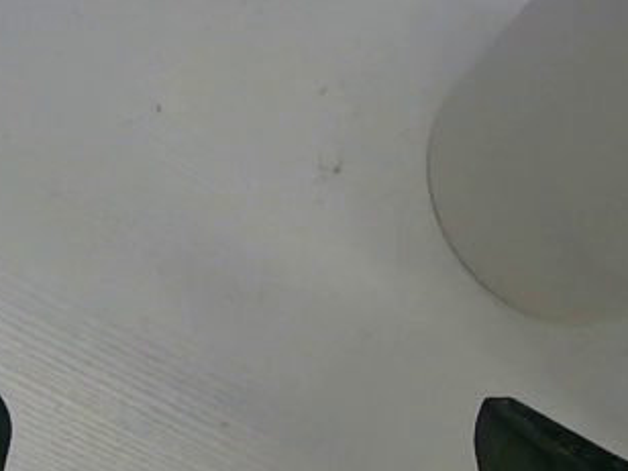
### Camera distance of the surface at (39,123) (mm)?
Around 373 millimeters.

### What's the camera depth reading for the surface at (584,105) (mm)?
Around 302 millimeters.

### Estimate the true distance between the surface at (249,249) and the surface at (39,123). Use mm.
Around 115 millimeters.

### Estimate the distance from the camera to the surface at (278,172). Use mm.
Around 404 millimeters.

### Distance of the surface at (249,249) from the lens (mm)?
Around 386 millimeters.

